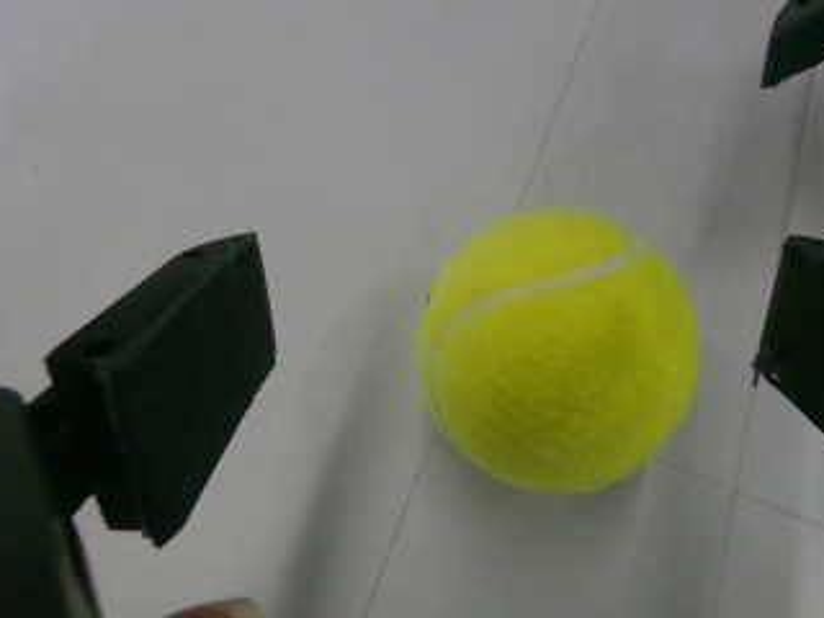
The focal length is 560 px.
[request] Please work out how wide the yellow tennis ball is.
[reply] About 6.0 centimetres, judging by the image.
[request] Guess how far the yellow tennis ball is from the lens.
[reply] Roughly 10.6 centimetres from the viewpoint.
